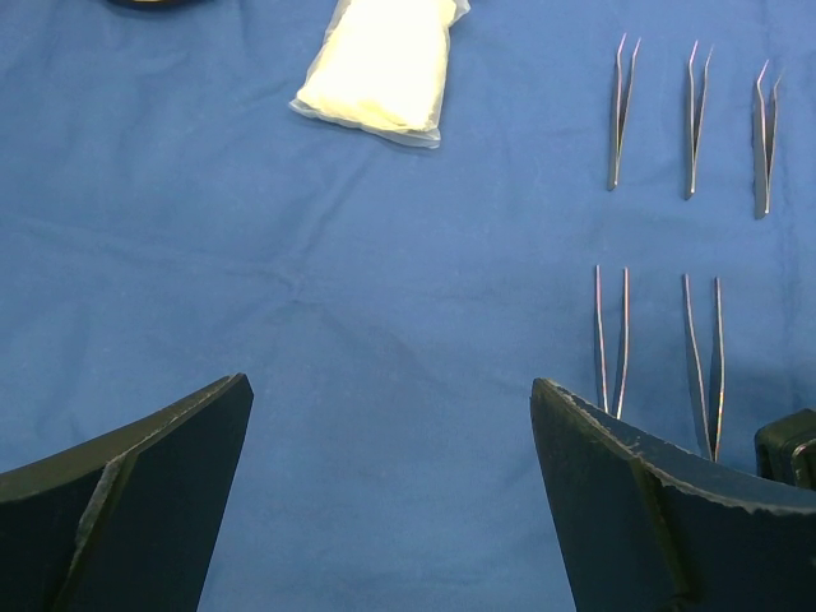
[INFO] the gauze pack at (375,79) along-axis offset from the gripper tips: 8.6 inches
[INFO] the gauze pack at (375,79) left/right of gripper: left
